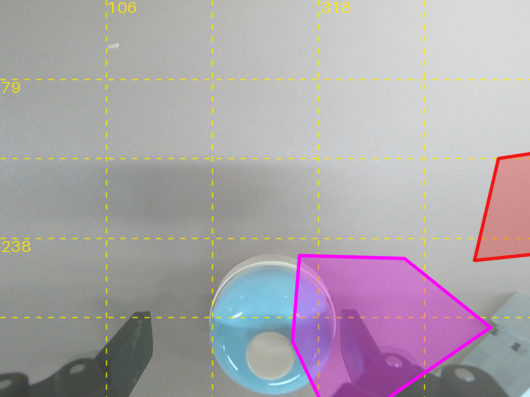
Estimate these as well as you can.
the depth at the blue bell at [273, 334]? Estimated at 13.0 centimetres.
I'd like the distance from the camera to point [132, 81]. 16.3 centimetres from the camera.
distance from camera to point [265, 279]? I'd estimate 14.3 centimetres.
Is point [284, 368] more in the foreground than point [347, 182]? Yes.
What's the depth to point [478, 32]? 15.6 centimetres, roughly.
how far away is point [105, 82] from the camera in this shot I'd estimate 16.4 centimetres.
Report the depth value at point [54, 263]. Its depth is about 17.1 centimetres.
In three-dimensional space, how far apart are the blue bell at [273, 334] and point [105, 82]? It comes to 14.8 centimetres.
